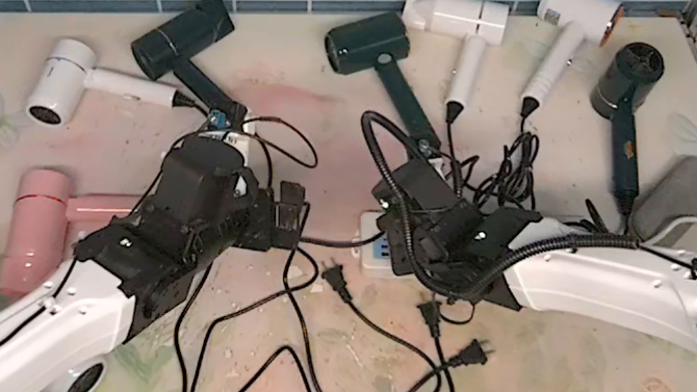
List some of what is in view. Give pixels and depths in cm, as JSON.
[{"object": "dark teal round hair dryer", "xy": [634, 67], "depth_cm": 102.7}]
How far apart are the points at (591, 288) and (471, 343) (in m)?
0.359
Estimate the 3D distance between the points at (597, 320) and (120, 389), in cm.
54.1
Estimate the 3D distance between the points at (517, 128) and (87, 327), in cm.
72.3
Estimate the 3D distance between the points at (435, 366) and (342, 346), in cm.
10.8
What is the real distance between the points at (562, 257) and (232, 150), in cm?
28.9
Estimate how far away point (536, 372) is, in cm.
88.0
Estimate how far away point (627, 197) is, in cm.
101.3
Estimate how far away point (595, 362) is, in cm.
88.7
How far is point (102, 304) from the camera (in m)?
0.560
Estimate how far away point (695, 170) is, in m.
1.024
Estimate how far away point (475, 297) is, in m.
0.649
